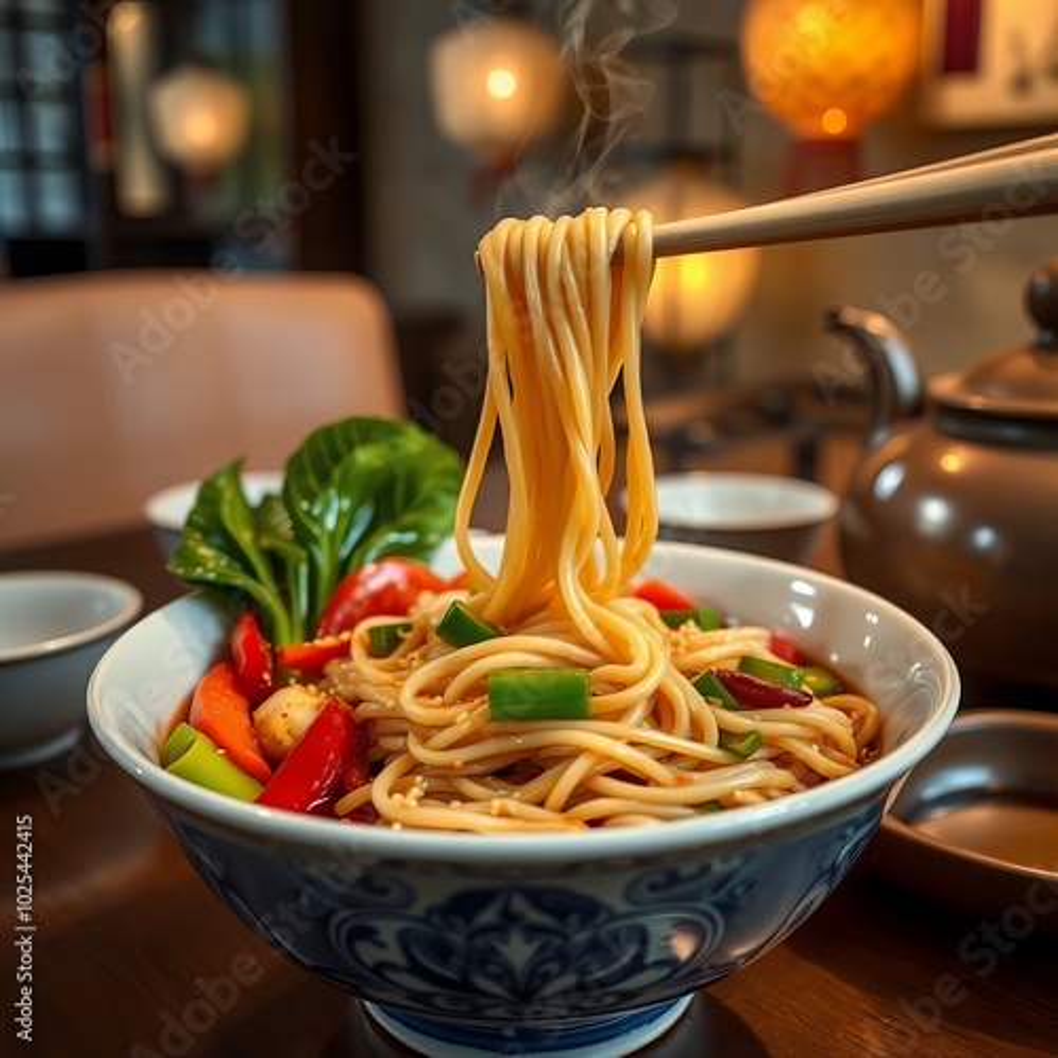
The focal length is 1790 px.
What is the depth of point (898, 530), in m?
0.521
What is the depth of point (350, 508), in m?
0.529
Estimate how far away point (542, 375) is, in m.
0.436
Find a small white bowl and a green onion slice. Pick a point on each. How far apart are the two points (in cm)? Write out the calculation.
Small white bowl: at (745, 513), depth ≈ 66.1 cm
Green onion slice: at (538, 692), depth ≈ 40.0 cm
Offset in the image plane ≈ 8.9 cm
Depth offset = 66.1 − 40.0 = 26.1 cm
Straight-line distance = √(offset in the image plane² + depth offset²) = √(8.9² + 26.1²) = 27.6 cm
